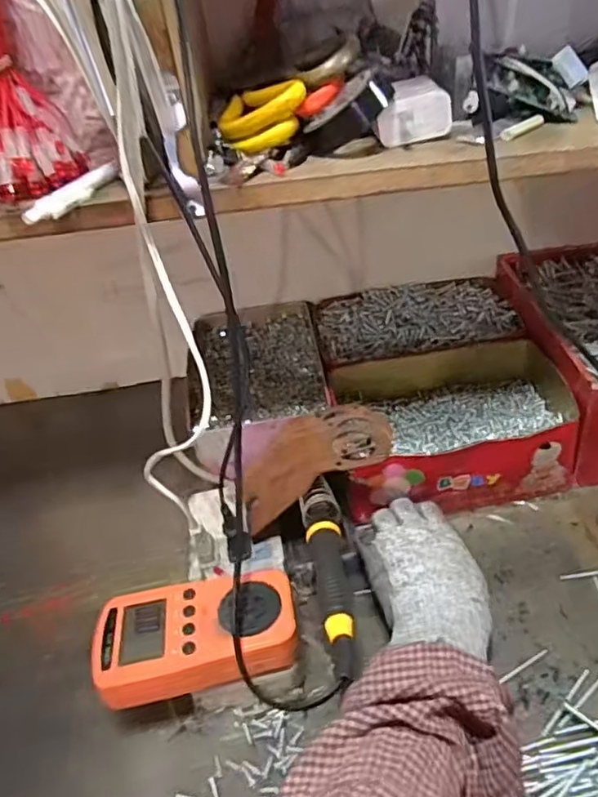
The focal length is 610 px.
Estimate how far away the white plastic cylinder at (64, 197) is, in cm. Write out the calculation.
Edge pixels: (23, 222), (118, 171)
Real size ≈ 6.5 cm
Size in the image = √((118 − 23)² + (222 − 171)²) = 108 px
Depth = focal length × real size ÷ size in the image = 610 × 6.5 ÷ 108 = 36.7 cm
